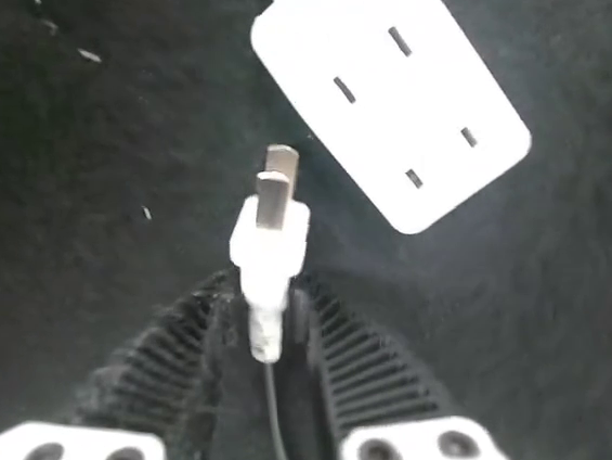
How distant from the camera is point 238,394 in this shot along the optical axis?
0.427 feet

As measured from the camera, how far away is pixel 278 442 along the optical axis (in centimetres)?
13.5

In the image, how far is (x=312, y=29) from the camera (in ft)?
0.266

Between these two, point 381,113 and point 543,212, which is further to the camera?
point 543,212

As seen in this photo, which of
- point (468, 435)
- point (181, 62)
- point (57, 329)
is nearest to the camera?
point (468, 435)

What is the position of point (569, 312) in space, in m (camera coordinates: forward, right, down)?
(0.124, 0.064, 0.020)

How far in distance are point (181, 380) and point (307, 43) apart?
63 mm

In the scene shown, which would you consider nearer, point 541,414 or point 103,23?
point 103,23

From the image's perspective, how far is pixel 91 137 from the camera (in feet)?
0.344

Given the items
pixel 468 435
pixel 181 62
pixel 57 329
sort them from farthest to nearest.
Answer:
pixel 57 329, pixel 181 62, pixel 468 435

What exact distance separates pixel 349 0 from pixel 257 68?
2.7cm

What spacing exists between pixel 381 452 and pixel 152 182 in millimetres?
72

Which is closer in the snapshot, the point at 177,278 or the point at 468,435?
the point at 468,435

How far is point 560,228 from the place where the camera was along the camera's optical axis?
115mm

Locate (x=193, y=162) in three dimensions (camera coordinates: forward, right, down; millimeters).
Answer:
(107, -25, -15)

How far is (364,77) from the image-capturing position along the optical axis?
0.083 m

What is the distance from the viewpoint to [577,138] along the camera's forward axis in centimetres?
10.7

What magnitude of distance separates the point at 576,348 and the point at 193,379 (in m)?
0.096

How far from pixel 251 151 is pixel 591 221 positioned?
0.258 feet

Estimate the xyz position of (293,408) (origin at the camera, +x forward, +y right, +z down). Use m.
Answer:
(0.132, -0.004, 0.047)

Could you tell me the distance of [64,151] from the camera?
106 millimetres

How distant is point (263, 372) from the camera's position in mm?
127

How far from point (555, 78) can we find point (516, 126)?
24mm
